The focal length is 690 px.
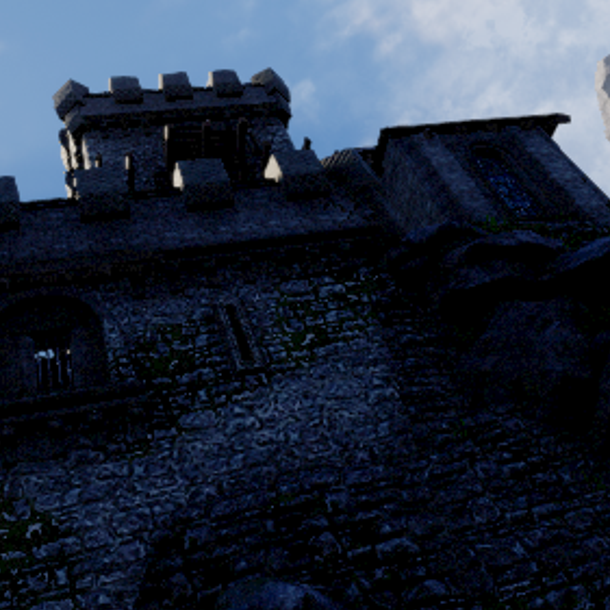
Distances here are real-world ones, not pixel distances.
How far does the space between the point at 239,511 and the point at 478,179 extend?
47.7ft

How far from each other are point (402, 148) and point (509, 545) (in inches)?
570

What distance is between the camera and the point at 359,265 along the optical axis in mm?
19675

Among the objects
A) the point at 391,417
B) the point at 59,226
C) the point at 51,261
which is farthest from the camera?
the point at 59,226

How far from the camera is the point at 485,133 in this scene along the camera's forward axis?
25.6 metres

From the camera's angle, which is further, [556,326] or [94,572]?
[556,326]

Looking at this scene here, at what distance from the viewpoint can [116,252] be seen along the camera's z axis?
1826 centimetres

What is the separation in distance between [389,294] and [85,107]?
2088 cm

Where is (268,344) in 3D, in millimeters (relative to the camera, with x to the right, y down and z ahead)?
(-975, 989, 17390)

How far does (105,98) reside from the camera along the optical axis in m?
33.7

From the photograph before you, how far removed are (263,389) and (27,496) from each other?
572 centimetres

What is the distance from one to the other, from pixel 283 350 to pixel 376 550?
568 cm

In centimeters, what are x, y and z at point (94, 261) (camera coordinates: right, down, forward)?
(-536, -109, 1726)

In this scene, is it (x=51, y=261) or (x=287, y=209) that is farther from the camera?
(x=287, y=209)

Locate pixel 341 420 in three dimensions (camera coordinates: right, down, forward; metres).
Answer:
(0.81, 2.67, 16.08)

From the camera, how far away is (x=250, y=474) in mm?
14760

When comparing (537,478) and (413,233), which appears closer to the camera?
(537,478)

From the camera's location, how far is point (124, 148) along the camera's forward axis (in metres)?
31.8

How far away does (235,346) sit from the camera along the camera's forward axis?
55.8 feet

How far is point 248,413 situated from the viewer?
1585cm

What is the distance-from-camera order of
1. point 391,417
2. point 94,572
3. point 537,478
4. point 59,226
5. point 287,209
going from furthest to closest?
point 287,209 → point 59,226 → point 391,417 → point 537,478 → point 94,572

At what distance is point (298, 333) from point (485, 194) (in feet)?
29.3

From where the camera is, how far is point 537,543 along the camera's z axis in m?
13.8
